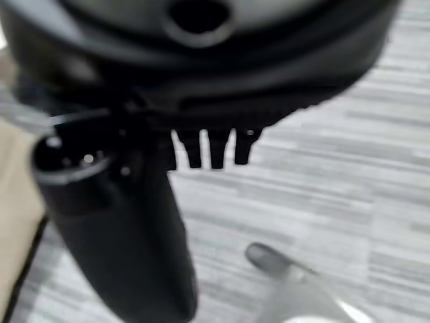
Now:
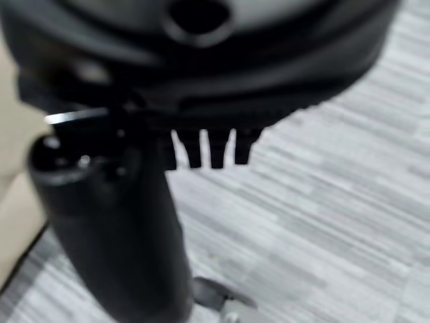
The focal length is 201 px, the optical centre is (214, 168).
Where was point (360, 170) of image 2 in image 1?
[304, 128]
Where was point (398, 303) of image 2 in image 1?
[366, 239]
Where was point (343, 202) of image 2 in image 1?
[295, 161]
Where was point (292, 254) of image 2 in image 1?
[258, 220]
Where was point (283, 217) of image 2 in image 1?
[243, 189]
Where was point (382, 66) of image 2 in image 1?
hidden
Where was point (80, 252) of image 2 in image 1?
on the gripper
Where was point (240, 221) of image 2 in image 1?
[206, 204]
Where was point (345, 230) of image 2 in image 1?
[301, 185]
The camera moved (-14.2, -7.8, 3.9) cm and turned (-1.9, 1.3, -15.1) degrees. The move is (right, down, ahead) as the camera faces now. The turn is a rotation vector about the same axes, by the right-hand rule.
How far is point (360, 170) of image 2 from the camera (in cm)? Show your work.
Match in image 1: (304, 128)
Lens distortion: small
Corrected for the turn = (304, 128) rotated by (1.9, -1.3, 15.1) degrees = (307, 146)
Shift in x = 307 - 360 = -53 px
Pixels from centre = 307 - 214 = 93 px
Depth = (focal length * move right - pixels from centre * move ahead) / shift = (201 * (-14.2) - 93 * 3.9) / (-53) = (-2854.2 - 362.7) / (-53) = -3216.9 / (-53) = 60.7 cm
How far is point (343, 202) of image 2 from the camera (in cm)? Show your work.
Match in image 1: (295, 161)
Lens distortion: small
Corrected for the turn = (295, 161) rotated by (1.9, -1.3, 15.1) degrees = (290, 175)
Shift in x = 290 - 343 = -53 px
Pixels from centre = 290 - 214 = 76 px
Depth = (focal length * move right - pixels from centre * move ahead) / shift = (201 * (-14.2) - 76 * 3.9) / (-53) = (-2854.2 - 296.4) / (-53) = -3150.6 / (-53) = 59.4 cm
